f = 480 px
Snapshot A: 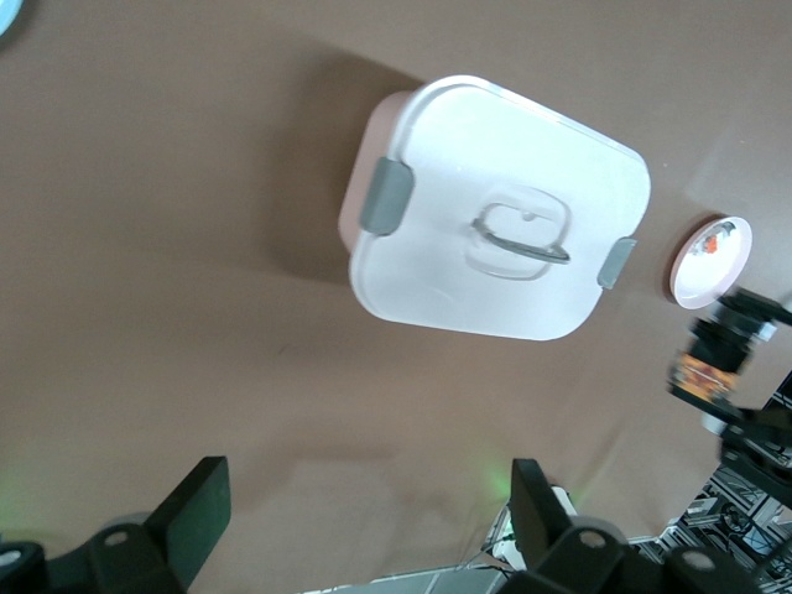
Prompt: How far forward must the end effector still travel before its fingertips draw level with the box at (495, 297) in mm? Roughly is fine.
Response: 363 mm.

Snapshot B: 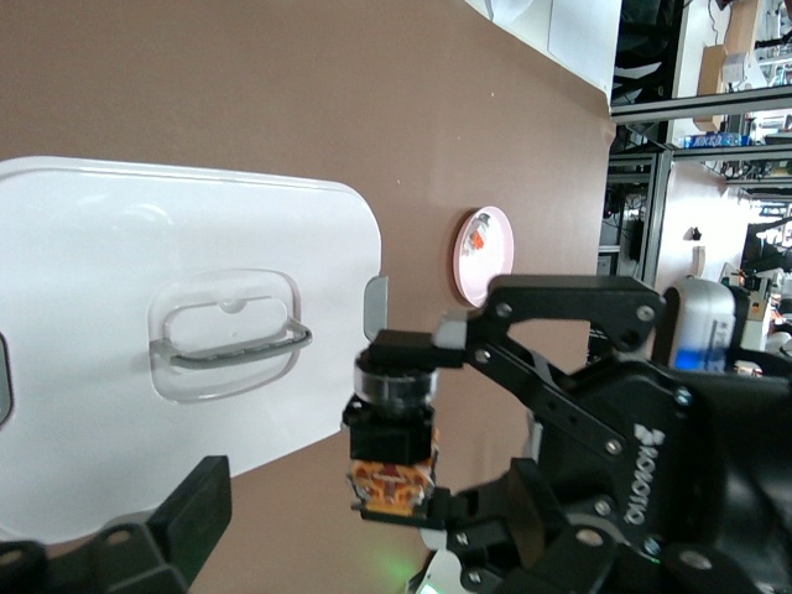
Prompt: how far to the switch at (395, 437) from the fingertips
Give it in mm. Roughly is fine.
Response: 36 mm.

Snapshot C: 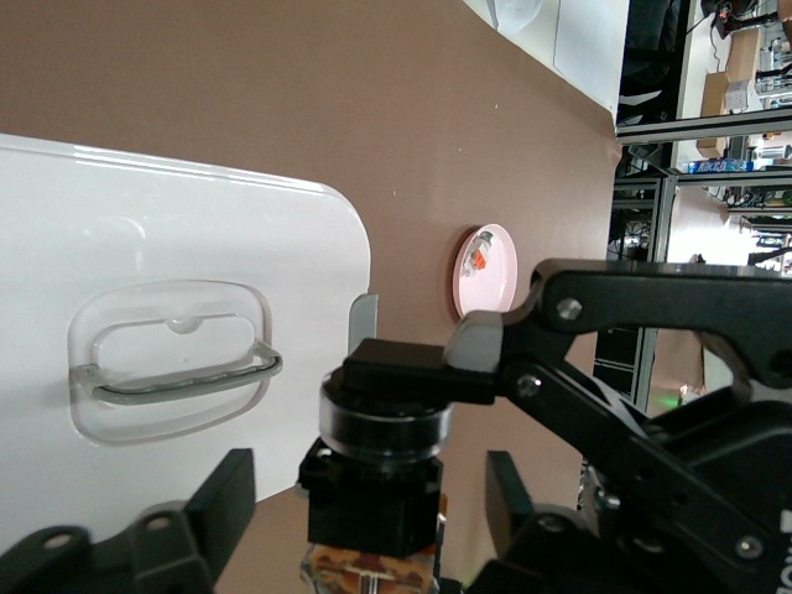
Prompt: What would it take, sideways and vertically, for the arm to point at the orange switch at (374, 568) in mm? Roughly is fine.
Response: Right 2 mm, down 22 mm.

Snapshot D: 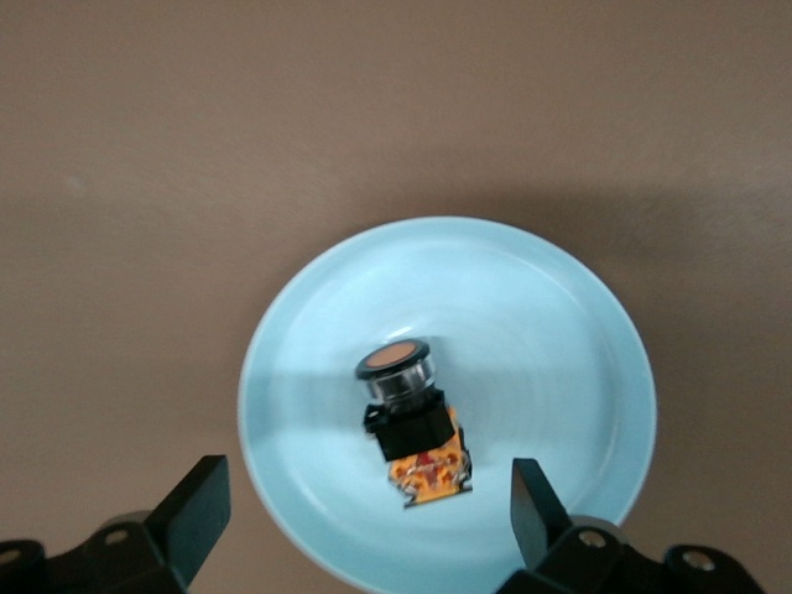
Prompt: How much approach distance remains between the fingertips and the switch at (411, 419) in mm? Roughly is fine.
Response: 35 mm.

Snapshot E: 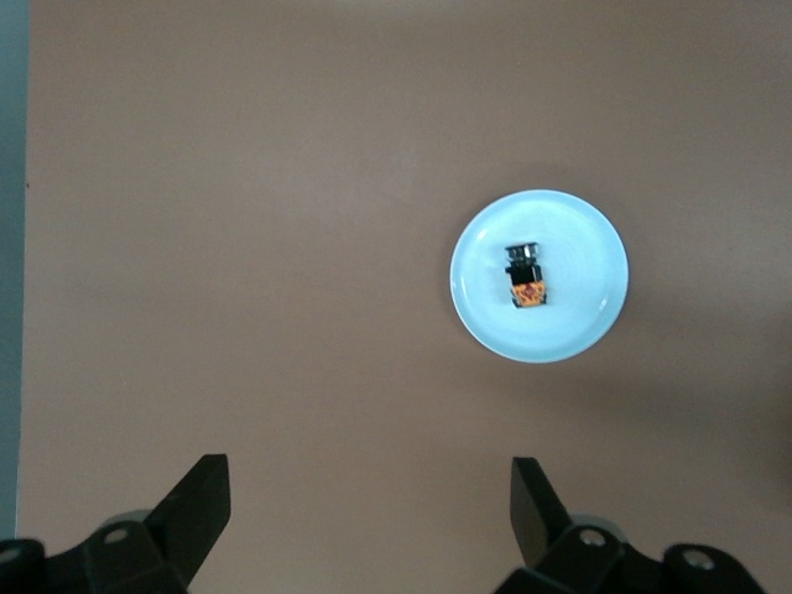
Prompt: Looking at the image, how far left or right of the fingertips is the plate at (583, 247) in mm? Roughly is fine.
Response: Right 207 mm.

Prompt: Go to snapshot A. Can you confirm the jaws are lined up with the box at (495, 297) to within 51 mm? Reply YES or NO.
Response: NO.

